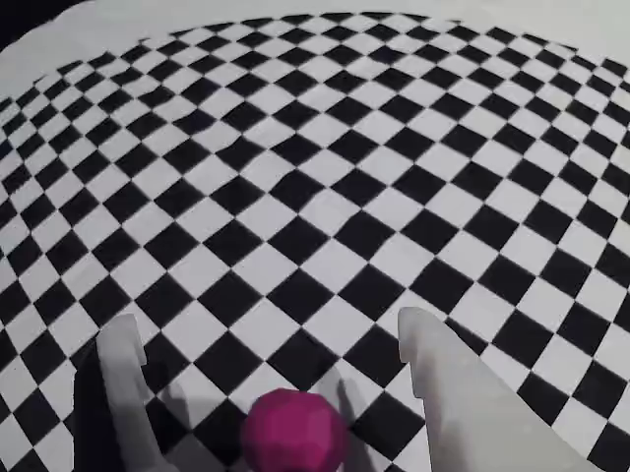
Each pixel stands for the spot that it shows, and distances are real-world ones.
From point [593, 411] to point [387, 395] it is 0.081 m.
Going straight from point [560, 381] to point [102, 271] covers 0.199 m.
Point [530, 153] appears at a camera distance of 0.266 m.
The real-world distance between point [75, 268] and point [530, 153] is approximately 0.233 m.
